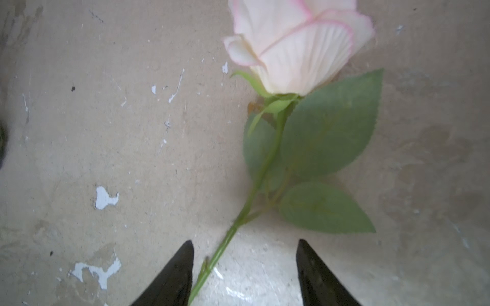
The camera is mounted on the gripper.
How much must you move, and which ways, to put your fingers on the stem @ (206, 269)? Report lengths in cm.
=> 3.0 cm left, then 4.9 cm down, then 2.0 cm forward
